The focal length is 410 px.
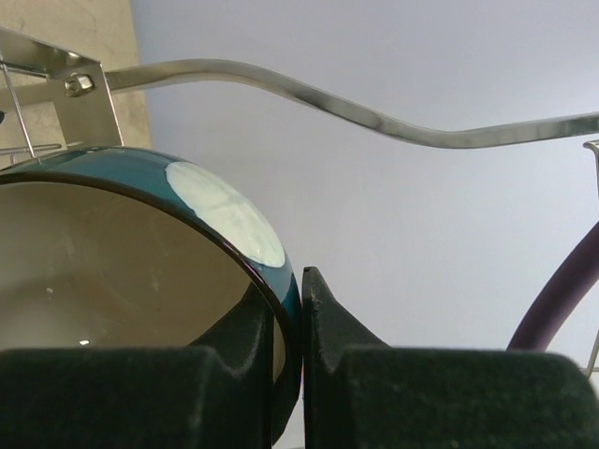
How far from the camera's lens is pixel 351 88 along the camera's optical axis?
48.6cm

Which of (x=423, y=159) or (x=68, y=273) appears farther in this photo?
(x=423, y=159)

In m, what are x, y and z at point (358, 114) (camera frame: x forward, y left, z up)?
(0.192, -0.028, 0.052)

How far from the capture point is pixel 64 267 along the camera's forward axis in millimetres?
140

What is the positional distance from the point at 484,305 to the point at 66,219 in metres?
0.480

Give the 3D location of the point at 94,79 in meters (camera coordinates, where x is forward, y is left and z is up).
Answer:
(0.204, 0.104, 0.074)

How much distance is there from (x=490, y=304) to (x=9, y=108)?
50.2 centimetres

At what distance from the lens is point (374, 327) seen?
0.498m

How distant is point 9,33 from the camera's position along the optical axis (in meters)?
0.155

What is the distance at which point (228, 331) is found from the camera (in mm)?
85

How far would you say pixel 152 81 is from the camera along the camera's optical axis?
21.2cm

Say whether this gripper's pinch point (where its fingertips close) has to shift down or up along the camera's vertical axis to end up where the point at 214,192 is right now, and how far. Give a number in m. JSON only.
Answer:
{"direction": "up", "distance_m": 0.027}

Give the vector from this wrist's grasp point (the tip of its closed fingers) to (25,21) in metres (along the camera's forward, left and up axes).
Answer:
(0.117, 0.178, 0.153)

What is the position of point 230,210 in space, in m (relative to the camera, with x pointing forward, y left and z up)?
(0.112, 0.019, 0.004)

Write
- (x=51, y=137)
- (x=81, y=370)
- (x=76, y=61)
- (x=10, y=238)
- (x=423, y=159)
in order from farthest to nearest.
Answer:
(x=423, y=159) > (x=51, y=137) > (x=76, y=61) > (x=10, y=238) > (x=81, y=370)

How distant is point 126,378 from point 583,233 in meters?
0.573

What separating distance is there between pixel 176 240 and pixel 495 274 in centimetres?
45.1

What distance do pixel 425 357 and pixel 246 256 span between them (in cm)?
7.3

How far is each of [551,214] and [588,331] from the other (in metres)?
0.150

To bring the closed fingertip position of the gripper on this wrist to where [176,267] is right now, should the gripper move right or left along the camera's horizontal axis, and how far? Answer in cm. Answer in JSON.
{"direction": "left", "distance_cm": 4.0}

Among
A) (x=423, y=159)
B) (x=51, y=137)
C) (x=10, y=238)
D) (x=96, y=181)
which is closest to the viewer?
(x=96, y=181)

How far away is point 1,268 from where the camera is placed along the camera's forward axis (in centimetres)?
12.8

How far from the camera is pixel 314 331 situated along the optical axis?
8.6cm

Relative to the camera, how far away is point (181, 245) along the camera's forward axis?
140 millimetres

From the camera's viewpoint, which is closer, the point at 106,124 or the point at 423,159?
the point at 106,124

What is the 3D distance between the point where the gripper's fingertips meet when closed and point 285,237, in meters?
0.347

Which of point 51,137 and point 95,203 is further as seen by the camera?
point 51,137
